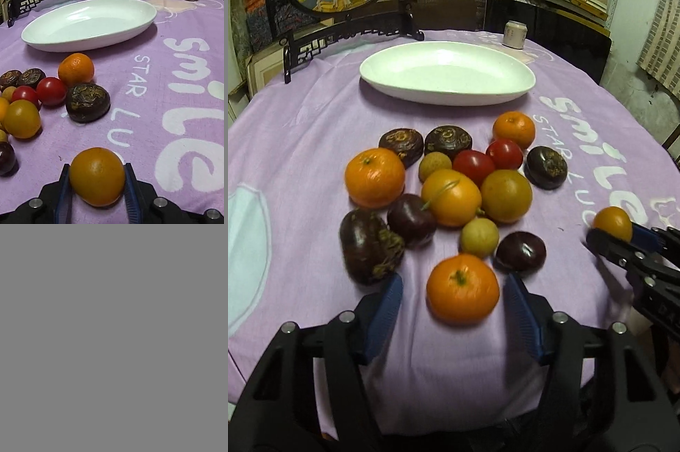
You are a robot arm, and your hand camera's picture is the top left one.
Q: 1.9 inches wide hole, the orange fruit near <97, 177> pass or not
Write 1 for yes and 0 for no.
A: 1
